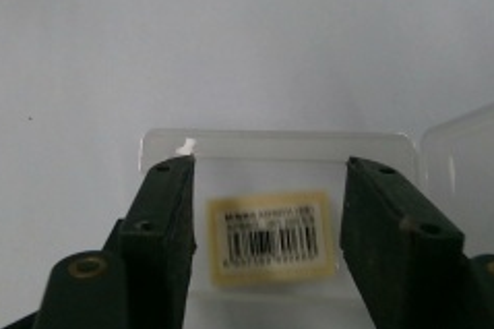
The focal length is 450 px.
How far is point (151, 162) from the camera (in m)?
0.141
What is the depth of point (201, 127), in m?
0.142
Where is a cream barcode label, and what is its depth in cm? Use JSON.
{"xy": [269, 226], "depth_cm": 11.7}
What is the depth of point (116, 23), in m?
0.156
